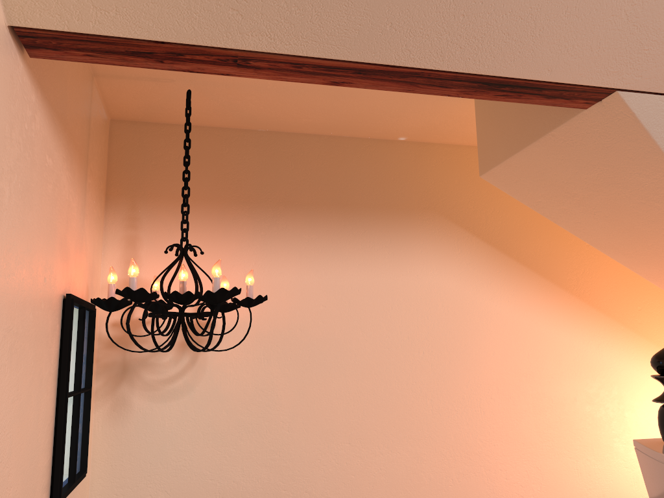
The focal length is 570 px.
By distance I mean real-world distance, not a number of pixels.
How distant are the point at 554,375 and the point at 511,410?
30 centimetres

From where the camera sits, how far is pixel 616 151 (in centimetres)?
179

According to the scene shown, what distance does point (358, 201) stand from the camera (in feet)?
9.14

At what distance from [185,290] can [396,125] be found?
1.29m

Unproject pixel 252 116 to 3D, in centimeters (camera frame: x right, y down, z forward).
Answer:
(-36, -70, 260)

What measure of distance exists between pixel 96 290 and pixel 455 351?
64.7 inches

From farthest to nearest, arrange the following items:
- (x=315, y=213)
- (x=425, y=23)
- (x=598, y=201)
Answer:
(x=315, y=213) > (x=598, y=201) > (x=425, y=23)

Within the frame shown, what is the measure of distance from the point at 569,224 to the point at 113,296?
178 centimetres

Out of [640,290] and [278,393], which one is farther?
[640,290]

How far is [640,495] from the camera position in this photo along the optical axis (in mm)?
2883

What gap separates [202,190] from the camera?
103 inches

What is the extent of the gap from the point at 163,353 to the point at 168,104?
1069mm

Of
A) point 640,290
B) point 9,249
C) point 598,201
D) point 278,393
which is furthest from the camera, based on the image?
point 640,290

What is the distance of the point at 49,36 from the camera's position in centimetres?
128

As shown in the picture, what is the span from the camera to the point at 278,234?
266cm

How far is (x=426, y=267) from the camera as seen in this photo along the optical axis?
110 inches

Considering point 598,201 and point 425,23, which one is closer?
point 425,23

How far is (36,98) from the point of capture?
1.47 metres

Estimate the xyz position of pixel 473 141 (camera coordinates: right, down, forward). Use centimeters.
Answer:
(72, -67, 293)

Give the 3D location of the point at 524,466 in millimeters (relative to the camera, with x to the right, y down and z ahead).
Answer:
(929, 937, 2767)

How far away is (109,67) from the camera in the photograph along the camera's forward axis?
2142mm

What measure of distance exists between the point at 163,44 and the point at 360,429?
1.86 m

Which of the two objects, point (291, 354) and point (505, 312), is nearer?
point (291, 354)
